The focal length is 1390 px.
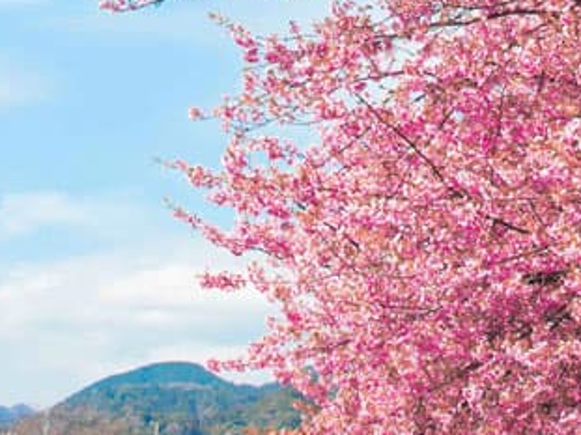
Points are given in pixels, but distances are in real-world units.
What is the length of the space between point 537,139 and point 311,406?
504cm

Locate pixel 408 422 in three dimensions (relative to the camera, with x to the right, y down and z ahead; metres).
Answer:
(0.76, 1.33, 8.90)

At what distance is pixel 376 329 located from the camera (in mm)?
8425

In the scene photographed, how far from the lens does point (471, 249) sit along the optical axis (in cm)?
789

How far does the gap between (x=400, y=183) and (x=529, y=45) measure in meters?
1.18

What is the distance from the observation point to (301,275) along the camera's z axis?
32.4 ft

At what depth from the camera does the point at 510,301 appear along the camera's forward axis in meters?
8.12

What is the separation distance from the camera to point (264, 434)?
12.4 meters

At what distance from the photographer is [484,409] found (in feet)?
27.7

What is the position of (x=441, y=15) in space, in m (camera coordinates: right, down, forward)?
(1.05, -1.39, 9.57)

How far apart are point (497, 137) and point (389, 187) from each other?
2.52 feet

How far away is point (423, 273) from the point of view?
26.0 ft

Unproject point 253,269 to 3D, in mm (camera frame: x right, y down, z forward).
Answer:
(-266, 397, 10593)

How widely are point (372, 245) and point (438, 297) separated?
805 millimetres

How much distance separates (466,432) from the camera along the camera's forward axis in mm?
8947

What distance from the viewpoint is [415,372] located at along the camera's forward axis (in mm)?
8393

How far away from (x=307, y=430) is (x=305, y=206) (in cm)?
162

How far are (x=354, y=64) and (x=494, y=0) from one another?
3.43ft
